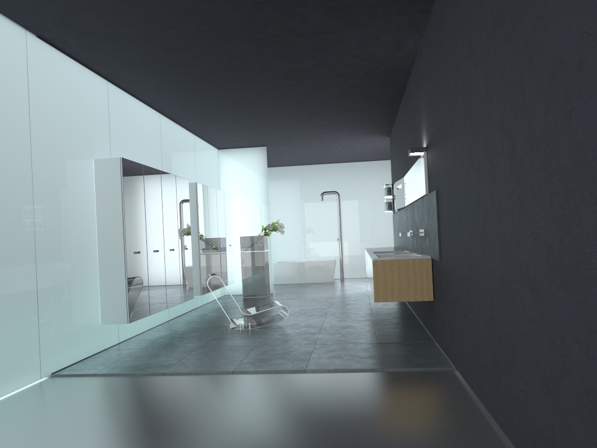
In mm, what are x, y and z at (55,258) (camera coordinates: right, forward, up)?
(-2798, 5943, -263)

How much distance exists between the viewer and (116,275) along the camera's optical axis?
6891mm

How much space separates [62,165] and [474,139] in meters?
4.73

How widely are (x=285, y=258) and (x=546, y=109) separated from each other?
14731mm

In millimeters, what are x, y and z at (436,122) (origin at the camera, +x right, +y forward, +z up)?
(1514, 5677, 1235)

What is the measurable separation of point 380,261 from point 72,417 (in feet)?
12.7

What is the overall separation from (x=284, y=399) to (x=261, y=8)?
3.90 meters

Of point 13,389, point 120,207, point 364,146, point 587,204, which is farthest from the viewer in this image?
point 364,146

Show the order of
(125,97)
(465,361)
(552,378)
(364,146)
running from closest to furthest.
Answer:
(552,378) < (465,361) < (125,97) < (364,146)

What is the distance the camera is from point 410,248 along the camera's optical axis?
8.85 m

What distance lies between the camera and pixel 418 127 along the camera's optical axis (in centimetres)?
717

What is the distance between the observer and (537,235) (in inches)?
105

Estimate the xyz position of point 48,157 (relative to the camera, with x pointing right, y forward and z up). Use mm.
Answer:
(-2857, 5897, 890)

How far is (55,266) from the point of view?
19.5 ft

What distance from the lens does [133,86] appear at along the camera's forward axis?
780 centimetres

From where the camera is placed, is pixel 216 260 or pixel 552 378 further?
pixel 216 260

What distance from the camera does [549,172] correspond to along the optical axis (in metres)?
2.46

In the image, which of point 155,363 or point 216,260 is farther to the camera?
point 216,260

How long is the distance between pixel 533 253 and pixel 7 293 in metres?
4.78

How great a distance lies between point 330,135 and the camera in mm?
12210

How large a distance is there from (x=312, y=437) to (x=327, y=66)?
207 inches

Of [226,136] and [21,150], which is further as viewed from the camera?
[226,136]

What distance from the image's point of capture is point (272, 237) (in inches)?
673
